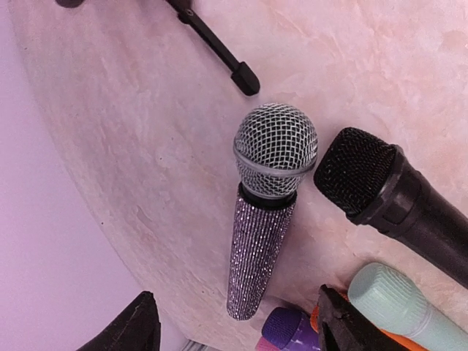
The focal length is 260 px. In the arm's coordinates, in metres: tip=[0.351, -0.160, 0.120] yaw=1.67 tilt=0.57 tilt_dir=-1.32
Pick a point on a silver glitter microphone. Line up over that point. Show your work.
Silver glitter microphone: pixel (275, 140)
Spot straight below the gripper: (321, 177)
Gap right in the picture ~ -0.019 m
Gap up in the picture ~ 0.038 m
Picture right, in the arm's axes = (cos(yaw), sin(yaw)) = (cos(1.67), sin(1.67)) = (-0.099, 0.995)
Picture up, in the arm's axes = (-sin(yaw), cos(yaw)) = (-0.995, -0.099)
Move = gap right * picture right + gap up * picture up = -0.019 * (-0.099, 0.995) + 0.038 * (-0.995, -0.099) = (-0.036, -0.023) m
Target = tip + move = (0.351, -0.160) + (-0.036, -0.023) = (0.315, -0.183) m
Length of the move = sqrt((-0.036)**2 + (-0.023)**2) = 0.043 m
Lined up before the move (within 0.02 m)? 0.043 >= 0.02, so no
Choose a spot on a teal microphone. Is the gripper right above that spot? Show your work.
Teal microphone: pixel (384, 294)
Spot straight below the gripper: (321, 177)
Gap right in the picture ~ 0.072 m
Gap up in the picture ~ -0.056 m
Picture right, in the arm's axes = (cos(yaw), sin(yaw)) = (cos(1.67), sin(1.67)) = (-0.099, 0.995)
Picture up, in the arm's axes = (-sin(yaw), cos(yaw)) = (-0.995, -0.099)
Move = gap right * picture right + gap up * picture up = 0.072 * (-0.099, 0.995) + (-0.056) * (-0.995, -0.099) = (0.049, 0.077) m
Target = tip + move = (0.351, -0.160) + (0.049, 0.077) = (0.400, -0.083) m
Length of the move = sqrt(0.049**2 + 0.077**2) = 0.091 m
Lined up (within 0.02 m)? 0.091 >= 0.02, so no
